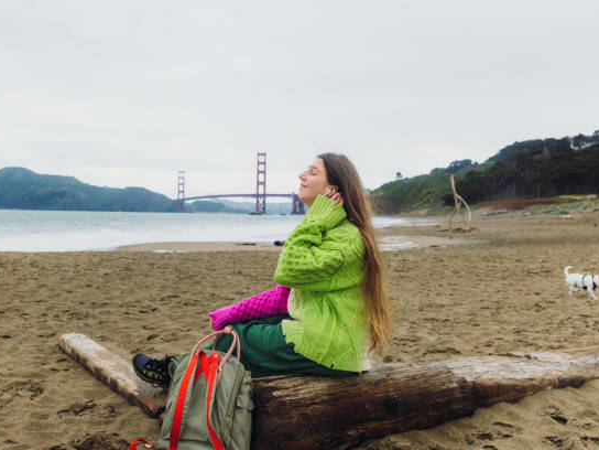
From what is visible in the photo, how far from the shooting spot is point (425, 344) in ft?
12.0

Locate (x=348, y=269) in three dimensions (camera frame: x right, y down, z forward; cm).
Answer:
(22, 20, 186)

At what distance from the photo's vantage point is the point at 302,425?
1.85 m

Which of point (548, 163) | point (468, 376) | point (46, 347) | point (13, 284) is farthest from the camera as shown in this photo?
point (548, 163)

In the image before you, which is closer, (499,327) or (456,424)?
(456,424)

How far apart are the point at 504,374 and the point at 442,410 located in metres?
0.52

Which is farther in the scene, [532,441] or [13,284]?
[13,284]

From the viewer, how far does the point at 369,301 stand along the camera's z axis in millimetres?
1960

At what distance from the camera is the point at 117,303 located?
5.05m

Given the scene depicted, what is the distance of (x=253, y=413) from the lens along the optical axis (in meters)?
1.83

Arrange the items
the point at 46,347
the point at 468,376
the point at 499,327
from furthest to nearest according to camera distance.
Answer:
the point at 499,327, the point at 46,347, the point at 468,376

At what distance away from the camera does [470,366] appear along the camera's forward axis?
239 centimetres

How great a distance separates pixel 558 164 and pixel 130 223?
4395 centimetres

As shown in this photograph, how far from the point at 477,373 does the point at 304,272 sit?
4.31ft

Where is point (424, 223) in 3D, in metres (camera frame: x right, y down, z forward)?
(10.13, -0.13, 34.04)

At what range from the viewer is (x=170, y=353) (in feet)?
10.9

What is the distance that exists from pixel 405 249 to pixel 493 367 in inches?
390

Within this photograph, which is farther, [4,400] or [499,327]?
[499,327]

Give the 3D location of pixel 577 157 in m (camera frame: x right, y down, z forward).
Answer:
(28.94, -7.05, 44.11)

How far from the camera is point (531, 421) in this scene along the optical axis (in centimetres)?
214

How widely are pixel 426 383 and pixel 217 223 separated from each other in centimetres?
4321

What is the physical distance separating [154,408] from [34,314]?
9.94 ft

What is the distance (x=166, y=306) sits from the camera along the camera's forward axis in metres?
5.02
